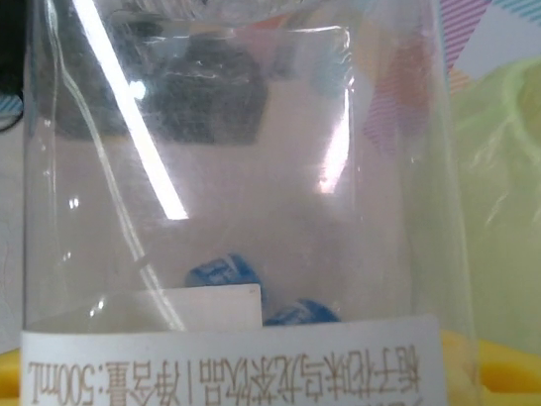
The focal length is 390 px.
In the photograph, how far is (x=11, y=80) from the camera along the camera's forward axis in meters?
0.17

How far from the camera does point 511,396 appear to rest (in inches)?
2.42

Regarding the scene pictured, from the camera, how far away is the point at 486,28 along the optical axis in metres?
0.51

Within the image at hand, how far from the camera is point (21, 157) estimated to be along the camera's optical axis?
46.4 centimetres

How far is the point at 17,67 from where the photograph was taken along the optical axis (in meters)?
0.17

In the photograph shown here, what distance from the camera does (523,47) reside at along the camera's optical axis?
48.6cm

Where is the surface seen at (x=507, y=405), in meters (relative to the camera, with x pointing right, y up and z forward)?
(0.035, -0.030, 0.060)

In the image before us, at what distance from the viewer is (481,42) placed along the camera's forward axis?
52.2 centimetres

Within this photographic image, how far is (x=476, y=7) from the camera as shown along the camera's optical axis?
51.6cm

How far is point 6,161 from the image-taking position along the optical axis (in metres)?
0.45
